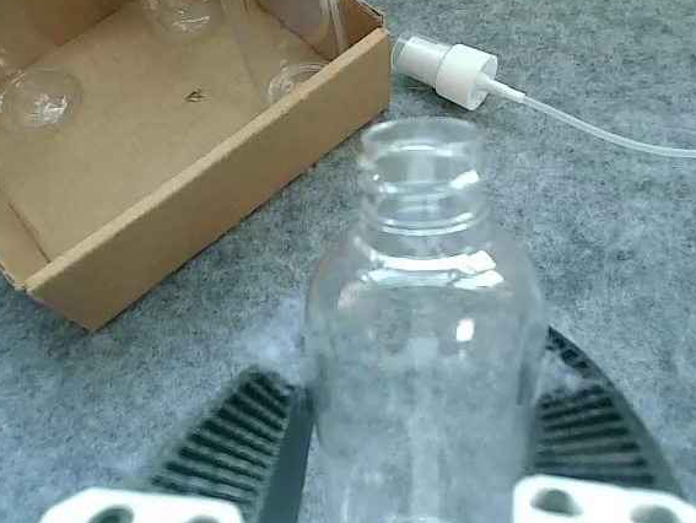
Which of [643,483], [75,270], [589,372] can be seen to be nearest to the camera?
[643,483]

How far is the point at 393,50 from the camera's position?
0.24 meters

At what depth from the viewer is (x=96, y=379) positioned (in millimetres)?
199

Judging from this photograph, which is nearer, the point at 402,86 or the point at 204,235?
the point at 204,235

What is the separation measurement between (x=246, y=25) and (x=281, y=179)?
99 millimetres

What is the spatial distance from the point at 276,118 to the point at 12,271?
0.10m

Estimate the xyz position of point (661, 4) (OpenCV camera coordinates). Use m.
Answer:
(0.142, -0.116, 0.248)

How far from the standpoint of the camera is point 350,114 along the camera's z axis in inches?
8.66

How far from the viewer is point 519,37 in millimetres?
249

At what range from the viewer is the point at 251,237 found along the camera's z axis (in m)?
0.22

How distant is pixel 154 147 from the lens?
24.1 centimetres

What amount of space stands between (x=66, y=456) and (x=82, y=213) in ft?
0.31

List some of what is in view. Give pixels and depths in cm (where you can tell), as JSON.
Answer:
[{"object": "uncapped bottle", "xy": [422, 248]}, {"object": "cardboard box", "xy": [212, 200], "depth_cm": 19.7}]

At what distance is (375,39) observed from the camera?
201 mm

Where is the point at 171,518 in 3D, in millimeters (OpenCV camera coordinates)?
(-24, 36, 78)

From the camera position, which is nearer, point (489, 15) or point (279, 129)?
point (279, 129)

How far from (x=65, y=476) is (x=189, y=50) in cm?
19.0

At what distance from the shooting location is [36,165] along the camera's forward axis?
243mm
